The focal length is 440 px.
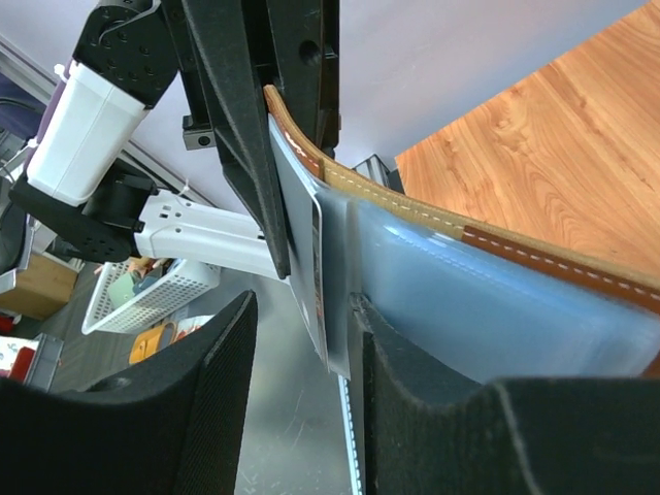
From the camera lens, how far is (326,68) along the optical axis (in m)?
0.187

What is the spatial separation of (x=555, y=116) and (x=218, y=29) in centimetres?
54.9

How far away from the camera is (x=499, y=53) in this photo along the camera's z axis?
2.156 feet

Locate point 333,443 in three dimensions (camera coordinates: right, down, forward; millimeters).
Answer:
(4, 231, 521)

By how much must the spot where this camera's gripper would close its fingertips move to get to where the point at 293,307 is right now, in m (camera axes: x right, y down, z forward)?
(-0.048, 0.075, 0.543)

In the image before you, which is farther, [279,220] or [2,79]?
[2,79]

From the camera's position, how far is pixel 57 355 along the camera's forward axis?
10.772 ft

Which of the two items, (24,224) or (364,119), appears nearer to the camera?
(24,224)

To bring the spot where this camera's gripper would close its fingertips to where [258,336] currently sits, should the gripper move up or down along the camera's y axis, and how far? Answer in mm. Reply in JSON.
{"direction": "down", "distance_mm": 124}

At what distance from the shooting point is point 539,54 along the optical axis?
65.9cm

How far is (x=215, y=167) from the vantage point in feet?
2.477

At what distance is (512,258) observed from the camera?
105 millimetres

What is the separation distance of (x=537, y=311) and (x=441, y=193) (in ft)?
1.799

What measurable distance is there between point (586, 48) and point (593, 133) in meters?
0.163

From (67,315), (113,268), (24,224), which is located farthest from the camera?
(67,315)

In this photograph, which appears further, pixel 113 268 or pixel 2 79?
pixel 113 268

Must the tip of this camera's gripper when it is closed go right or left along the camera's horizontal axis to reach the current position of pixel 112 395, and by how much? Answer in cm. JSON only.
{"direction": "left", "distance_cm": 2.2}

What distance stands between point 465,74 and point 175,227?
0.494 m

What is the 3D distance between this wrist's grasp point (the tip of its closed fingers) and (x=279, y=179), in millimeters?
48

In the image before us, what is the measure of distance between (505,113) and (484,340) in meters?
0.601

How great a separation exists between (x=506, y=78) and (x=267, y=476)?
663mm

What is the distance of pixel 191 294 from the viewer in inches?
33.53

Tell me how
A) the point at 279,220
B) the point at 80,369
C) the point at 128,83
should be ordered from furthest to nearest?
the point at 80,369 > the point at 128,83 > the point at 279,220

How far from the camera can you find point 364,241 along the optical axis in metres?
0.130

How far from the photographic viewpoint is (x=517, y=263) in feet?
0.344

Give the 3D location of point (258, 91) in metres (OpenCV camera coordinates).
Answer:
(-0.027, -0.058, 0.164)

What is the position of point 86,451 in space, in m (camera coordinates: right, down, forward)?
(-0.026, 0.021, 0.046)
